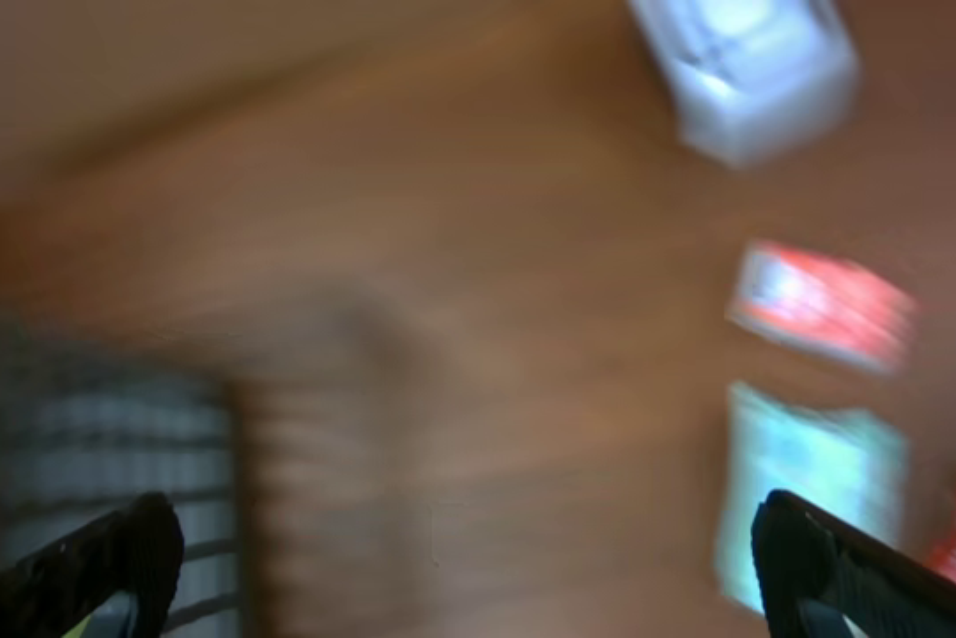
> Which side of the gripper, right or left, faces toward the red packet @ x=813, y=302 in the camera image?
right
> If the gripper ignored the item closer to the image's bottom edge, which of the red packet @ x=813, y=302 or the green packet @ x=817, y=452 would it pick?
the red packet
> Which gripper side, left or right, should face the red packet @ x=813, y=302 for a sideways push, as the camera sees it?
right
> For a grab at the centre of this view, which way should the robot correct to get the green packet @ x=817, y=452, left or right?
right
